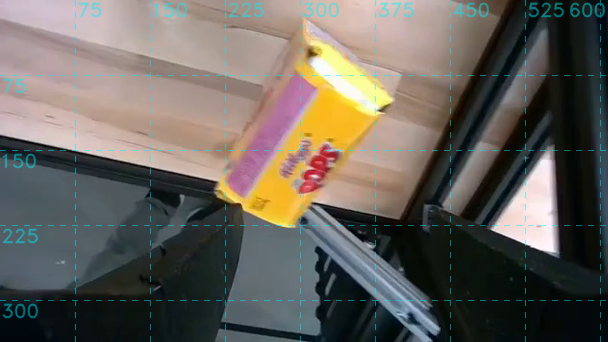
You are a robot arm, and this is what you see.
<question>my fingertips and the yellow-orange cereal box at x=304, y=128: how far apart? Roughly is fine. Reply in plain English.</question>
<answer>It measures 4 cm.</answer>
